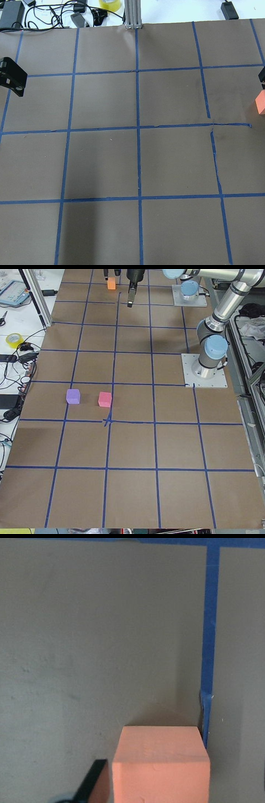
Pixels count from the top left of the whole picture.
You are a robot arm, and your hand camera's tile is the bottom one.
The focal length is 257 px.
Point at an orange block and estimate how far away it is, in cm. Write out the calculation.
Pixel: (160, 766)
Opposite edges: (112, 764), (209, 764)
Size in the image = 209 - 112 = 97 px
True size ~ 5.8 cm
Depth = focal length * true size / size in the image = 257 * 5.8 / 97 = 15.4 cm
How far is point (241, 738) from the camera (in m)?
0.216
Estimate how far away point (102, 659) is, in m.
0.201
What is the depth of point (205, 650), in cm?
20.2
